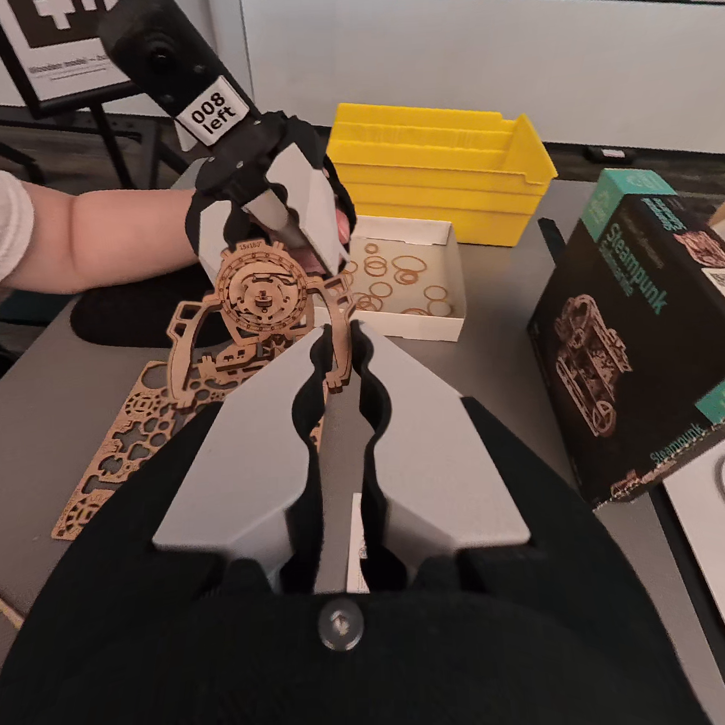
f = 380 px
From the camera's point of view, which is nearer: the spot at pixel 695,4 or the spot at pixel 46,550?
spot at pixel 46,550
Looking at this photo, is the spot at pixel 22,378 farther from the camera than the spot at pixel 225,35? Write 1 for yes and 0 for no.
0
Range to the spot at pixel 91,304? (Unit: cm) Just the number.
39.0
Tell me the distance between the camera and the spot at pixel 238,81. (Unit: cm) Just the number.
234.0
Let me know the depth of the spot at pixel 630,553. (Unit: cm) Just the number.
28.2
Tell me how far it is between the spot at pixel 225,35 and the spot at pixel 695,4. (Unit: cm) Just the number.
254.6
